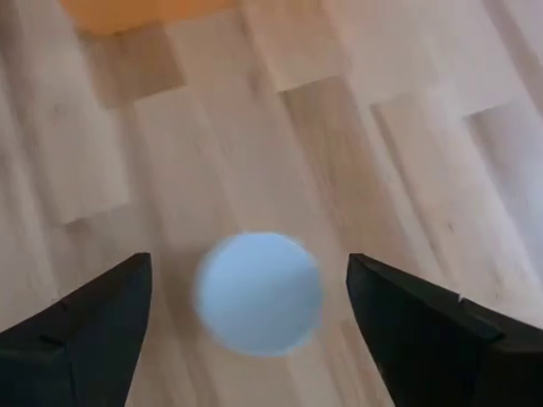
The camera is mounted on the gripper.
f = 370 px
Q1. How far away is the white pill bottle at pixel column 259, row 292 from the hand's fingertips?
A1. 0.8 centimetres

